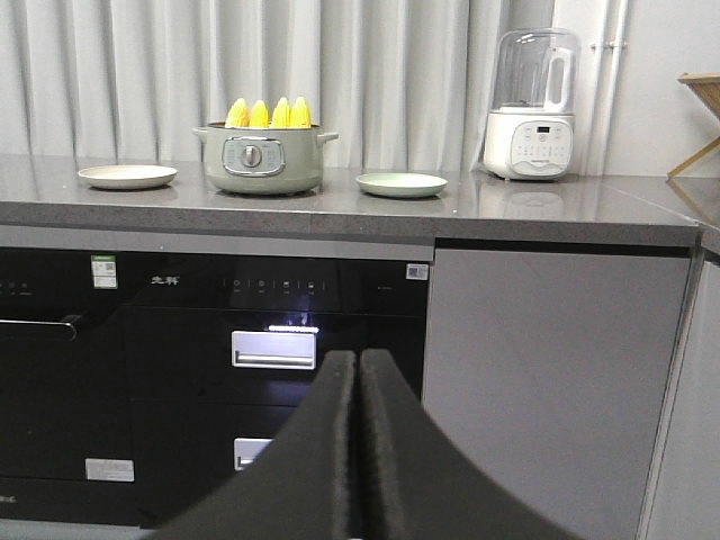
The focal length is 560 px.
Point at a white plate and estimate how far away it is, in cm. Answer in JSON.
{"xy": [396, 188], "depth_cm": 112.3}
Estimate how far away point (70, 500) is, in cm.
120.7
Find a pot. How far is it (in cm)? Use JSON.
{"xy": [249, 160], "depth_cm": 106.3}
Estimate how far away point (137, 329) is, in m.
1.09
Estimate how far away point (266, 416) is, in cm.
113.5
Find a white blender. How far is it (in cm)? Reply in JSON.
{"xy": [531, 118], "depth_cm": 135.8}
